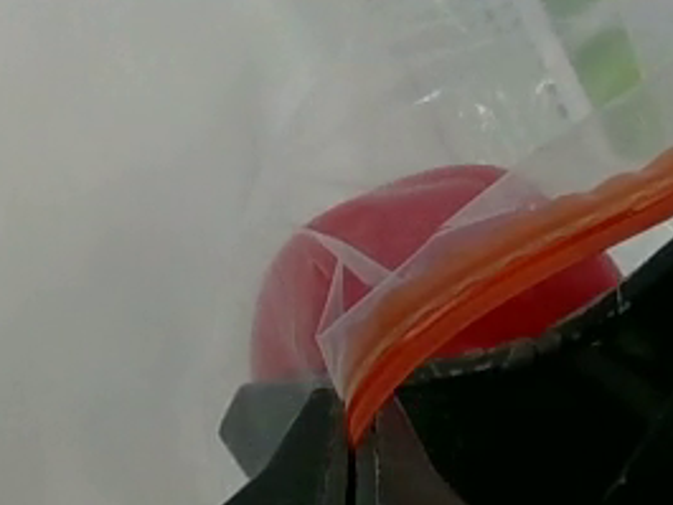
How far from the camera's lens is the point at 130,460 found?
35.2 cm

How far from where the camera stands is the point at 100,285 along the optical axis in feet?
1.20

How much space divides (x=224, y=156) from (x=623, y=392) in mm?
314

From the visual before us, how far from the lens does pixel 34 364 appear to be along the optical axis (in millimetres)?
341

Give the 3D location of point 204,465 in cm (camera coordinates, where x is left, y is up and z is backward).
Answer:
(4.9, -8.0, -36.9)

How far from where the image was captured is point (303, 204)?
438 mm

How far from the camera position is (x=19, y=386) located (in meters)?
0.34

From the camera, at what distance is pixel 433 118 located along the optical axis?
19.70 inches

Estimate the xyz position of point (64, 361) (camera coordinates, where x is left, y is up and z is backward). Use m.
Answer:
(0.095, -0.039, -0.348)

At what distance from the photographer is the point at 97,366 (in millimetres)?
355

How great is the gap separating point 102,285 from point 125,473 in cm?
6.9

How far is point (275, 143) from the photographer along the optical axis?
0.44 metres

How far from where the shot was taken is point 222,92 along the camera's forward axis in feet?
1.41

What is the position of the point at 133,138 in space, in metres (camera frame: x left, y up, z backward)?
(0.080, 0.045, -0.394)
